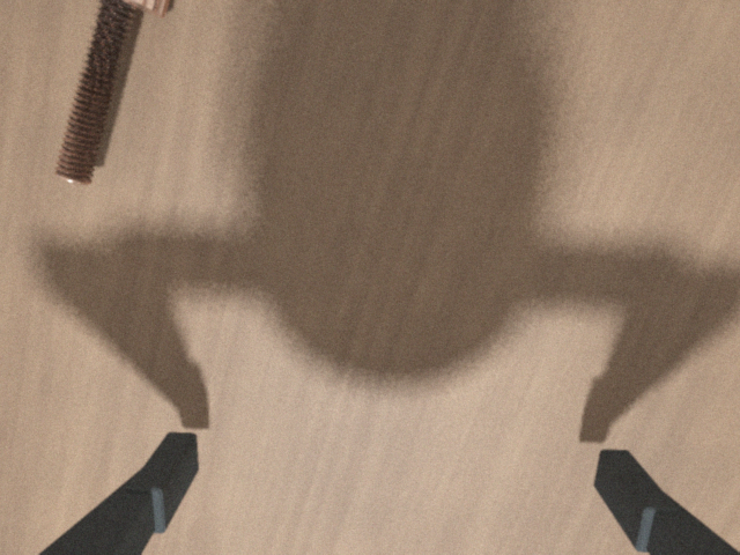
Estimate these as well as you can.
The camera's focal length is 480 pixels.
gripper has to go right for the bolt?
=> No
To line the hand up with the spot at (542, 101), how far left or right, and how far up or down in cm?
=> Right: 3.5 cm, then up: 9.3 cm
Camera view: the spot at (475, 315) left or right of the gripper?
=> Right
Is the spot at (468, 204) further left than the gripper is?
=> No
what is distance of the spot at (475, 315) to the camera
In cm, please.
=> 13.4 cm
